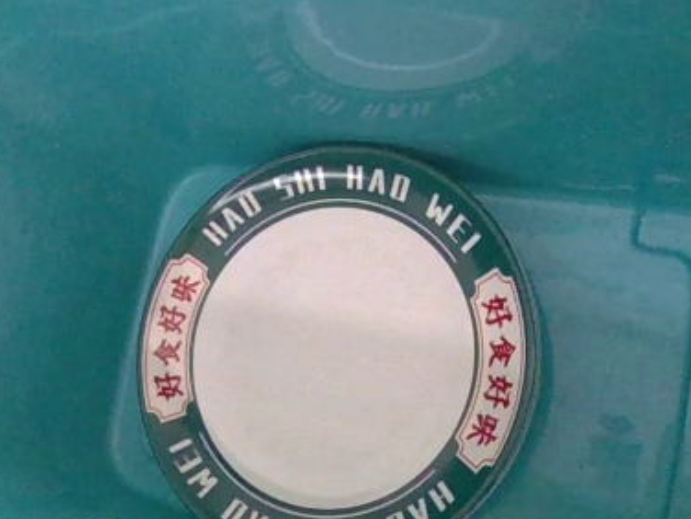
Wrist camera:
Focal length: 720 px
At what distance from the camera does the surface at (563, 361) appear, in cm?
30.8 centimetres
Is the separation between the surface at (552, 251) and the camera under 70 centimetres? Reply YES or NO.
YES
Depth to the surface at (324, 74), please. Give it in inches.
10.4 inches
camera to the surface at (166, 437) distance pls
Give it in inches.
12.6 inches
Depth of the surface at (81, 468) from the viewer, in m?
0.348 metres
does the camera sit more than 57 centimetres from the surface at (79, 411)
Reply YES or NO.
NO
